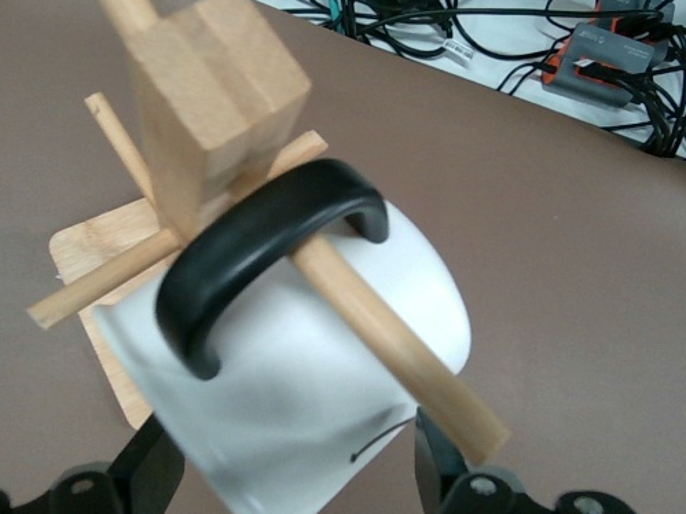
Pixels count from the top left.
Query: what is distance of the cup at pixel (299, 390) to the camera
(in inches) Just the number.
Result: 5
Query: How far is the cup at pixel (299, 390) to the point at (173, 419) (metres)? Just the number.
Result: 0.03
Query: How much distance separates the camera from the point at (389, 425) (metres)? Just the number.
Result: 0.15
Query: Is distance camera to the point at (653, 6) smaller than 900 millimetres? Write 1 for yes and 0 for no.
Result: 1
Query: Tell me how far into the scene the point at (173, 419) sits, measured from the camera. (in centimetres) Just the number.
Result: 13
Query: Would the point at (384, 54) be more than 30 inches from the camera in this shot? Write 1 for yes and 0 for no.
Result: 0
